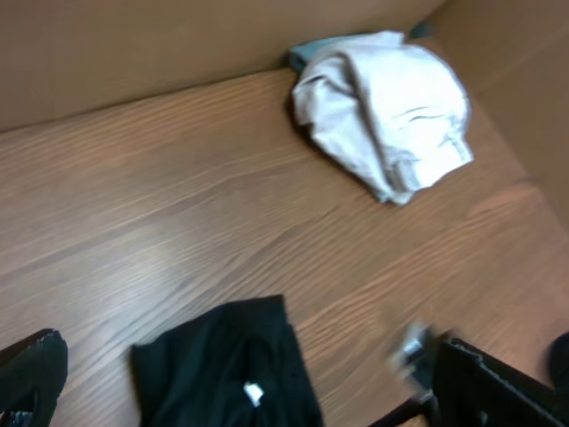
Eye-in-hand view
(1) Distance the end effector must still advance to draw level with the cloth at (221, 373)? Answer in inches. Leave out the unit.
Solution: 9.4
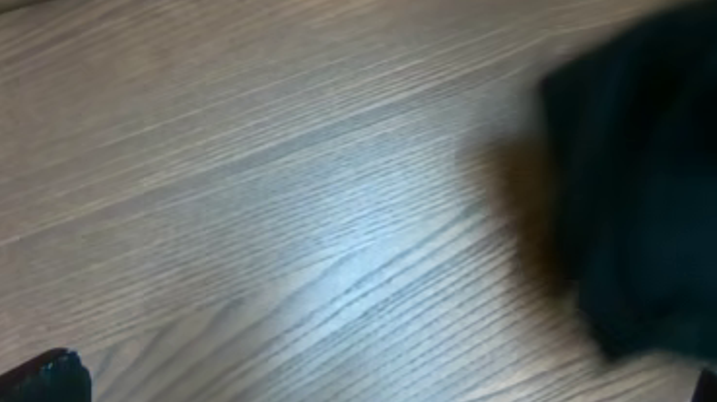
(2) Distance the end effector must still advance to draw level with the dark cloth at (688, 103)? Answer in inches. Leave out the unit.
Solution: 8.4
